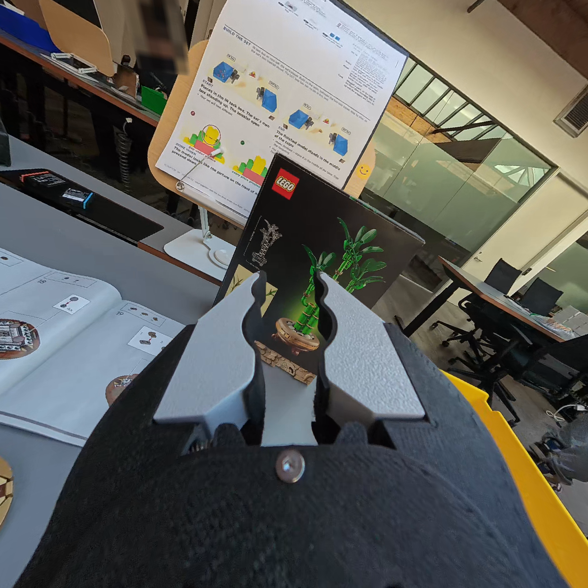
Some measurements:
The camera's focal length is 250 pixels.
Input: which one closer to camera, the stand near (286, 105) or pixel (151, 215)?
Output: The stand near (286, 105)
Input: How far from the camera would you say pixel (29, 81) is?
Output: 64.9 inches
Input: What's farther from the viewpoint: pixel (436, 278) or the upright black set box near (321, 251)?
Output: Pixel (436, 278)
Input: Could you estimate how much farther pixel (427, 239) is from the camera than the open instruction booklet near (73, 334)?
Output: 159.5 inches
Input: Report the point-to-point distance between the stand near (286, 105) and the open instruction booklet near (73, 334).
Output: 17.1 inches
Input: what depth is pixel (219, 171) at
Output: 16.0 inches
